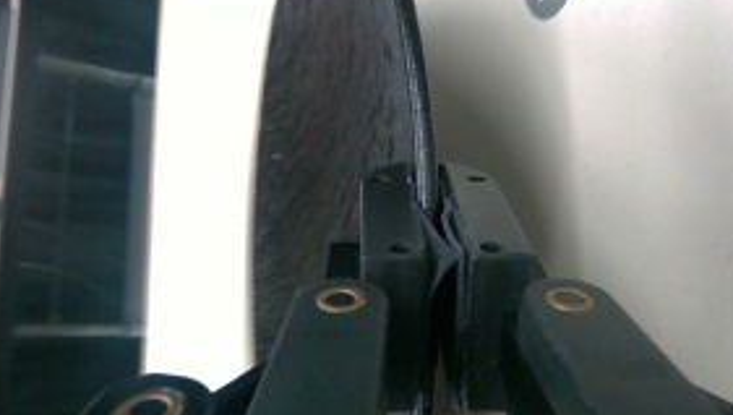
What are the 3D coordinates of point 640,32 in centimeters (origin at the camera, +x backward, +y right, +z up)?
(-13.6, 6.6, 4.2)

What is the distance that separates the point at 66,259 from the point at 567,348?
1.840 meters

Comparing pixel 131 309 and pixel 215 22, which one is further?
pixel 131 309

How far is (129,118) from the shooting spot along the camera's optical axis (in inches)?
72.14

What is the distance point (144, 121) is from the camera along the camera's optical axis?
6.073 ft

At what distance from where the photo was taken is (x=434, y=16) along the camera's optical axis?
204 mm

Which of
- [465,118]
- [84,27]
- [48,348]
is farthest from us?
[84,27]

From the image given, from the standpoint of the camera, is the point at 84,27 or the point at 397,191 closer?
the point at 397,191

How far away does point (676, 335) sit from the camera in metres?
0.120

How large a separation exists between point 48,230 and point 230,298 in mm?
1562

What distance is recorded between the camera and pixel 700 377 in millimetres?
114

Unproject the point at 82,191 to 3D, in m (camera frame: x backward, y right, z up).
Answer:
(-1.729, -0.852, 0.045)

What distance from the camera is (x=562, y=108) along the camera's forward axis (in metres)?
0.153

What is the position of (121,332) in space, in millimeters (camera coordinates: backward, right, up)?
(-1654, -713, -366)

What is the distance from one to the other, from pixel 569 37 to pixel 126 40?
1.970m

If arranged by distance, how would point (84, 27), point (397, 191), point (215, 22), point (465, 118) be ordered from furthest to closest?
point (84, 27)
point (215, 22)
point (465, 118)
point (397, 191)

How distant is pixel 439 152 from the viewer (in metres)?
0.193

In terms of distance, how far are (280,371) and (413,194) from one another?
0.054 meters

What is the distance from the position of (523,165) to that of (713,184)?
0.175ft

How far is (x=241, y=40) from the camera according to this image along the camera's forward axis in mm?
367

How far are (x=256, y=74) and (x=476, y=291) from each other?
0.930ft

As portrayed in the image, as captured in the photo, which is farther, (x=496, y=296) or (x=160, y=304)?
(x=160, y=304)

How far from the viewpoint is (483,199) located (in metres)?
0.103
